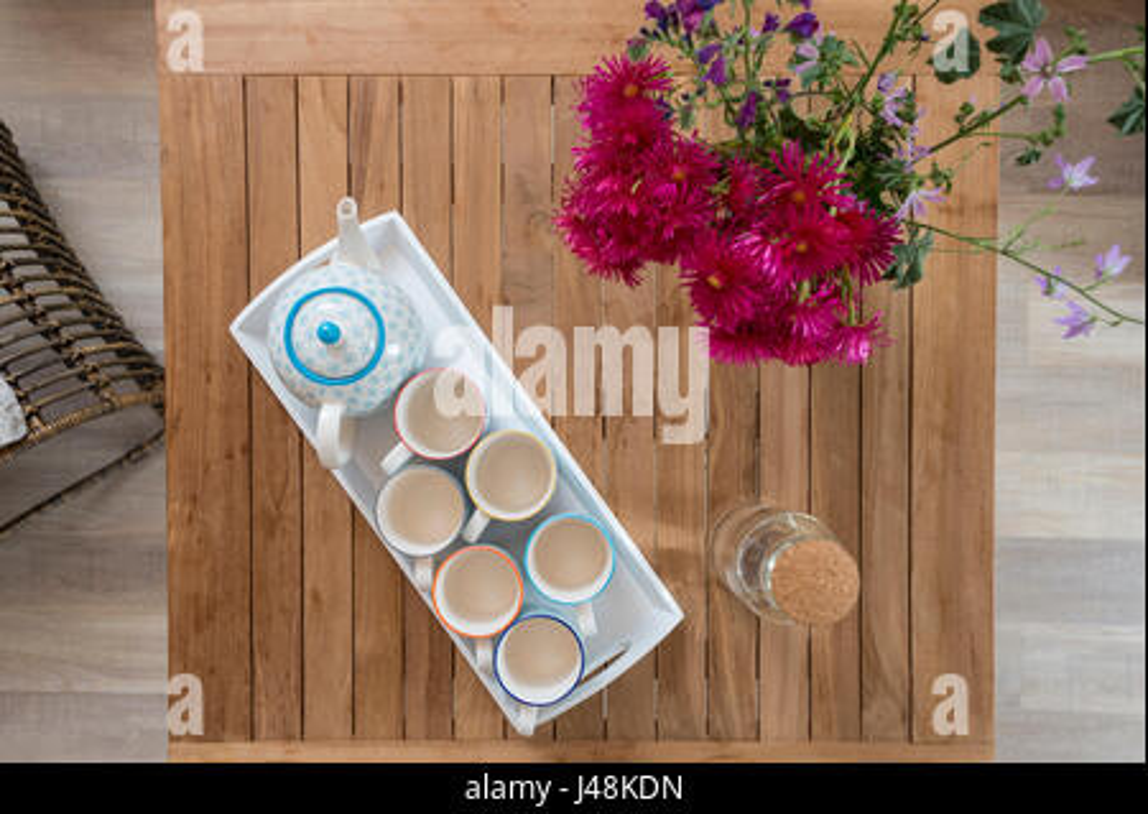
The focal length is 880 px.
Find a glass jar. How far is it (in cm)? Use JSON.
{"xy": [784, 565], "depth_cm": 65.1}
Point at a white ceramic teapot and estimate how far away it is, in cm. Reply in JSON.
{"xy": [345, 338], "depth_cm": 65.3}
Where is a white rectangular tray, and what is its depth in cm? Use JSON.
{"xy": [508, 407], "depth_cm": 77.5}
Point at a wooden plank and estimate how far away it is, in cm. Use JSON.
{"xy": [567, 748], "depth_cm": 82.1}
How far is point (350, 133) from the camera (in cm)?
81.0
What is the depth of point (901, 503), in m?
0.822
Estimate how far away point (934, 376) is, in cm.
81.5
